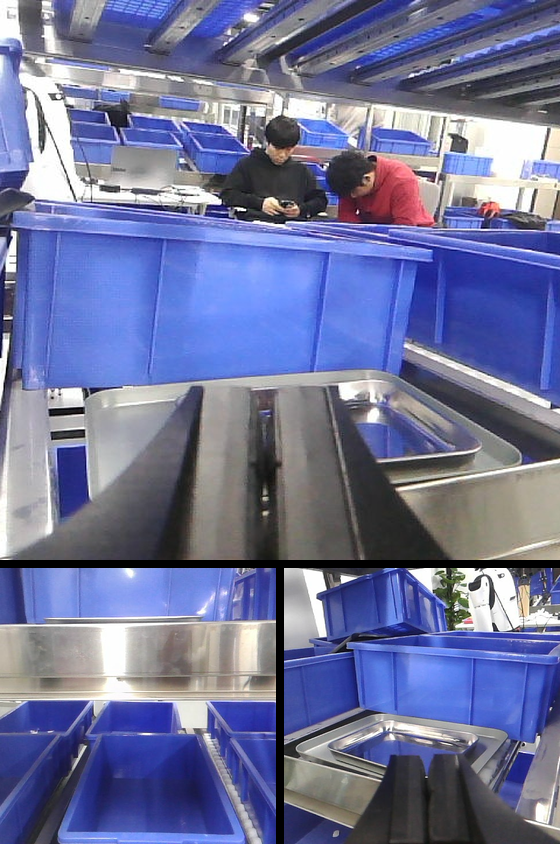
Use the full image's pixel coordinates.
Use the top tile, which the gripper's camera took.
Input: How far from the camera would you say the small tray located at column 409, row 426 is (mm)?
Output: Roughly 574 mm
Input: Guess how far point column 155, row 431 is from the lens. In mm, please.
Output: Roughly 533 mm
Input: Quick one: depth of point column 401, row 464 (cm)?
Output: Roughly 46.0 cm
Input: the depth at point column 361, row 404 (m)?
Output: Roughly 0.625 m
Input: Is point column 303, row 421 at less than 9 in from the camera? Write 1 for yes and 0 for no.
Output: 1
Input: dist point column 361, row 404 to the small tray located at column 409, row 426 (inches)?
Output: Roughly 2.5 in
